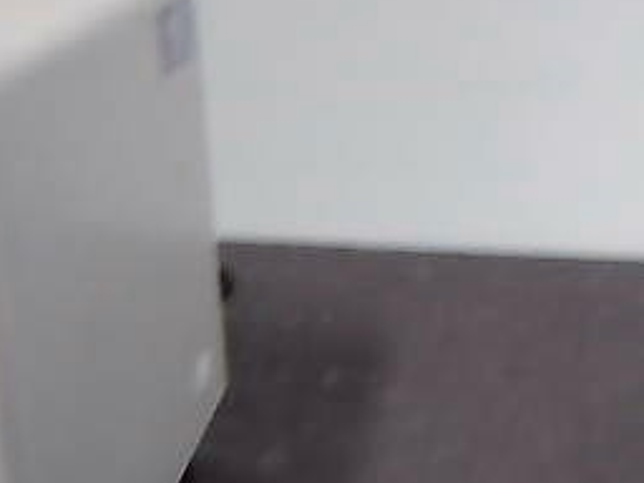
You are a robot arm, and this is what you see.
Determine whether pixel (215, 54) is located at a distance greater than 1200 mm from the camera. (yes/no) No.
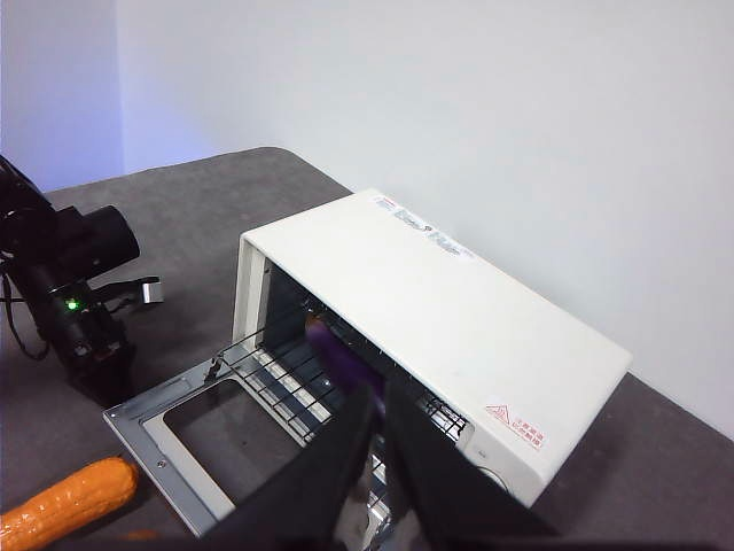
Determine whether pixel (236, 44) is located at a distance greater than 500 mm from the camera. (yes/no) Yes.
